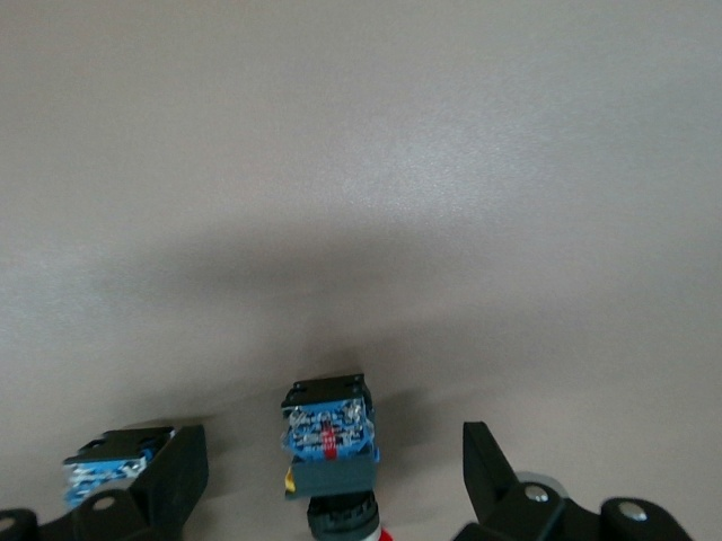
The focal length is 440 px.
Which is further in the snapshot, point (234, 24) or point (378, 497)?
point (378, 497)

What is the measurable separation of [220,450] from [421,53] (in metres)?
0.20

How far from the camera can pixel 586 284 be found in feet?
0.62

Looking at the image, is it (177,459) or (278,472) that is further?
(278,472)

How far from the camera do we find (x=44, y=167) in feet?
0.61

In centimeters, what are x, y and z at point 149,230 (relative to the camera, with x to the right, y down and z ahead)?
(-9.4, -1.8, 19.0)

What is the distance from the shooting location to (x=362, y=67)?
0.18 meters

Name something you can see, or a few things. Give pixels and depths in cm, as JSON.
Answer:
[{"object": "red button", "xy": [329, 452], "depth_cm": 17.6}]

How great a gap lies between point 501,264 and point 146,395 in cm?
17.0

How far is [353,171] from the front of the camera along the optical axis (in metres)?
0.19

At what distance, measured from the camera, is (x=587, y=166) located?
7.22 inches

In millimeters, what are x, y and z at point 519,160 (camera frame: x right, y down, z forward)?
(66, -47, 184)

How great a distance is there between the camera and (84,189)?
18.8 cm

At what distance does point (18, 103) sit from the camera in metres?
0.18

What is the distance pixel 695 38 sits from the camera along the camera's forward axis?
17.7 centimetres

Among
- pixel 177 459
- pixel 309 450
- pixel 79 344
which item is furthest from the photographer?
pixel 79 344

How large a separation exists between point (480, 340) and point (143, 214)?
0.16 meters

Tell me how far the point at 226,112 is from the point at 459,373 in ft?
0.50
